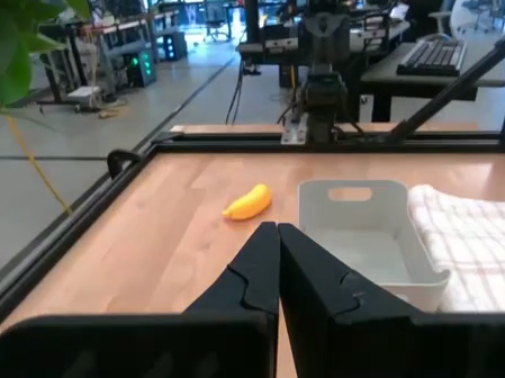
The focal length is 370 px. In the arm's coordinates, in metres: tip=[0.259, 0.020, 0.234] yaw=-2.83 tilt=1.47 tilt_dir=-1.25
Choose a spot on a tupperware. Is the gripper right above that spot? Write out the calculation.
Tupperware: pixel (367, 234)
Where the gripper would land: below the image
Error right in the image ≈ 0.137 m
Error up in the image ≈ 0.320 m
Image right, in the arm's axes = (cos(yaw), sin(yaw)) = (cos(-2.83), sin(-2.83)) = (-0.952, -0.307)
Image up, in the arm's axes = (-sin(yaw), cos(yaw)) = (0.307, -0.952)
Move = error right · image right + error up · image up = 0.137 · (-0.952, -0.307) + 0.320 · (0.307, -0.952) = (-0.032, -0.347) m
Goal = tip + move = (0.259, 0.020) + (-0.032, -0.347) = (0.227, -0.327) m
Length of the move = √((-0.032)² + (-0.347)²) = 0.348 m
Lined up (within 0.02 m)? 0.348 ≥ 0.02, so no
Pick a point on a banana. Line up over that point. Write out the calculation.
Banana: pixel (250, 203)
Where the gripper would land: below the image
Error right in the image ≈ -0.020 m
Error up in the image ≈ 0.390 m
Image right, in the arm's axes = (cos(yaw), sin(yaw)) = (cos(-2.83), sin(-2.83)) = (-0.952, -0.307)
Image up, in the arm's axes = (-sin(yaw), cos(yaw)) = (0.307, -0.952)
Move = error right · image right + error up · image up = -0.020 · (-0.952, -0.307) + 0.390 · (0.307, -0.952) = (0.139, -0.365) m
Goal = tip + move = (0.259, 0.020) + (0.139, -0.365) = (0.398, -0.345) m
Length of the move = √(0.139² + (-0.365)²) = 0.391 m
Lined up before the move (within 0.02 m)? 0.391 ≥ 0.02, so no
